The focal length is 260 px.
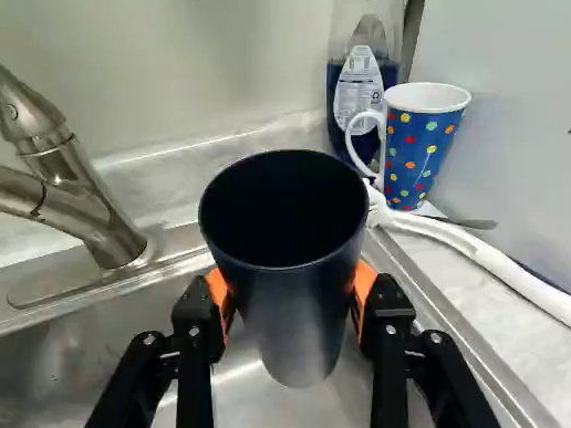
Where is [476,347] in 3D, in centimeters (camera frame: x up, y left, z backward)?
(-11.8, -16.8, -22.5)

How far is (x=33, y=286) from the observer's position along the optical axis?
309 mm

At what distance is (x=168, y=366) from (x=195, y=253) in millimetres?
223

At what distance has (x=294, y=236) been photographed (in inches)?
6.31

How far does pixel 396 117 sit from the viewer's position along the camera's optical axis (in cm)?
28.2

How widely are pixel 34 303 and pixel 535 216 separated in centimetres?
53.3

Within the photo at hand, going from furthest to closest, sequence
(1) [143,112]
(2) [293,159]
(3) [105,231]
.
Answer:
1. (1) [143,112]
2. (3) [105,231]
3. (2) [293,159]

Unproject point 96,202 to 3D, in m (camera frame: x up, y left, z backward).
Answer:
(0.011, 0.182, -0.256)

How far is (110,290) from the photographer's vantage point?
30.0 cm

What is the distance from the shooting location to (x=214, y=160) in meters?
0.383

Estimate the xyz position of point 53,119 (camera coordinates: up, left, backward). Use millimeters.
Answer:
(79, 194, -222)

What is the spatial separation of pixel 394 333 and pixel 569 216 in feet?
0.767

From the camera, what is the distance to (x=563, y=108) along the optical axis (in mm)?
210

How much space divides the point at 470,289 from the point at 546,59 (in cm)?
21.7

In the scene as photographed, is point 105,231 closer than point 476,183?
Yes

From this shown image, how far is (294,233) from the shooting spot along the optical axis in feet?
0.523

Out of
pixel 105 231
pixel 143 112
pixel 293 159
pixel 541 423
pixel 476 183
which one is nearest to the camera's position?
pixel 293 159

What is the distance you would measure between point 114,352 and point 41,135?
272 millimetres

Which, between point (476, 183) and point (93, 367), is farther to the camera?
point (93, 367)

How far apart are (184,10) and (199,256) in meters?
0.277

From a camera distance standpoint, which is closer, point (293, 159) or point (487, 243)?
point (293, 159)

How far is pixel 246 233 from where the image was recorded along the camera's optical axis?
0.472 ft

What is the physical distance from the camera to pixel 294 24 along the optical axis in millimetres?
330
